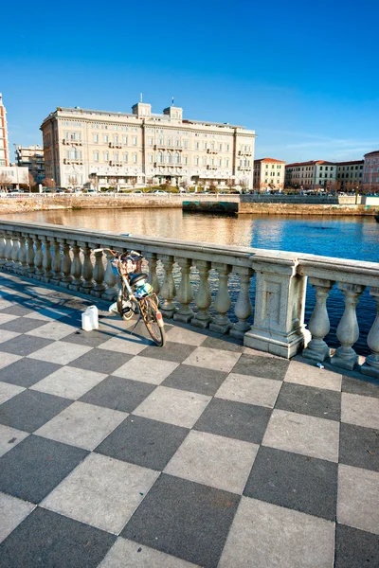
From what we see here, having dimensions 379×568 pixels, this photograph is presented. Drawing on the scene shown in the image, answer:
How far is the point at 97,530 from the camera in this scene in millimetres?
2264

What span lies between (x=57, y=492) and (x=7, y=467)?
46 centimetres

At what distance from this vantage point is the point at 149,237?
5910 mm

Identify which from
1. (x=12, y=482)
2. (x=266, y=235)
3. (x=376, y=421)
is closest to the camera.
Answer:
(x=12, y=482)

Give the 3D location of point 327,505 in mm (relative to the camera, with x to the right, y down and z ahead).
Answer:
(815, 1314, 2453)

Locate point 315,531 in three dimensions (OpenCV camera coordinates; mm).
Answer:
(694, 1359, 2275)

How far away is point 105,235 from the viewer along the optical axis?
20.6 feet

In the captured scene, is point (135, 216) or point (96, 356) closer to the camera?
point (96, 356)

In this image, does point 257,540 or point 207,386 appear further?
point 207,386

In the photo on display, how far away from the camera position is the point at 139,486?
2.60 metres

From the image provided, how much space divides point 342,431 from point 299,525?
106 cm

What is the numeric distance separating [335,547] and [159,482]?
106 cm

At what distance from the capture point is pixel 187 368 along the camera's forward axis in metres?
4.24

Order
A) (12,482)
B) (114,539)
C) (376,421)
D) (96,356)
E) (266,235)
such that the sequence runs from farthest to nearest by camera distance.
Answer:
1. (266,235)
2. (96,356)
3. (376,421)
4. (12,482)
5. (114,539)

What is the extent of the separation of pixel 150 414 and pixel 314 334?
205 centimetres

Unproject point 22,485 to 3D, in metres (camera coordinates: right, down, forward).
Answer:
(-1.04, 1.26, 2.59)

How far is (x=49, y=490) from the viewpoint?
2547 mm

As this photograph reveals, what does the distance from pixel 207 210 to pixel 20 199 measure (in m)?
33.7

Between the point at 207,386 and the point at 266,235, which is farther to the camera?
the point at 266,235

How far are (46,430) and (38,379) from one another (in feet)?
3.11

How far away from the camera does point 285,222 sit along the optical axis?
5912 cm

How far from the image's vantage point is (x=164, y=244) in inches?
218

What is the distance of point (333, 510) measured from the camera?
242 centimetres
